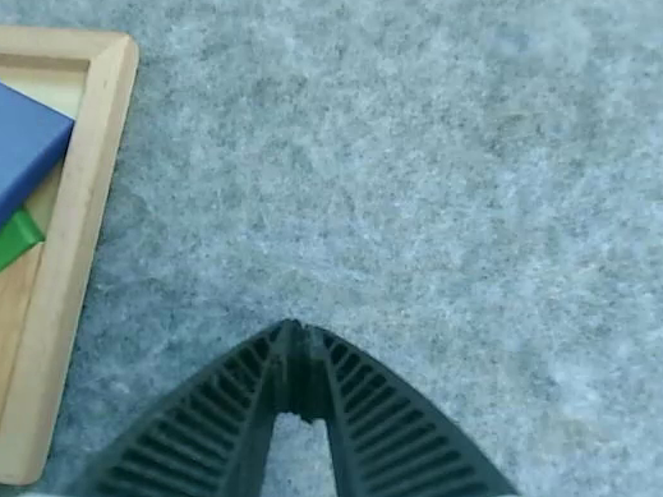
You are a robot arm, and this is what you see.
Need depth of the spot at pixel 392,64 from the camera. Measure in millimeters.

~161 millimeters.

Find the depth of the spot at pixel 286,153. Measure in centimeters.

~15.8 centimeters.

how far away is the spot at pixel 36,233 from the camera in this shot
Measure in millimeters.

~151 millimeters.

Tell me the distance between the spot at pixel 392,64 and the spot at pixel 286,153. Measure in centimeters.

~4.0 centimeters.

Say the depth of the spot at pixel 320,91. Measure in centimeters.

~16.1 centimeters.

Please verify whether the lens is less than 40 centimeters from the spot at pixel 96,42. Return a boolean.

True

